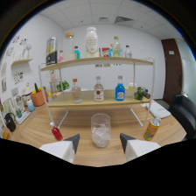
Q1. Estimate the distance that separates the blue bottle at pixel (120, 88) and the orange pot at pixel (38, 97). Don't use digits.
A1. seven hundred seventy-six millimetres

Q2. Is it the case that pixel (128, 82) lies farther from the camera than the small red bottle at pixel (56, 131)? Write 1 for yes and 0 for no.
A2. 1

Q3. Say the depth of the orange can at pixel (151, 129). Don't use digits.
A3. two hundred thirty-four millimetres

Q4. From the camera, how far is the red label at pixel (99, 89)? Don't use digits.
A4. two hundred eighty-six millimetres

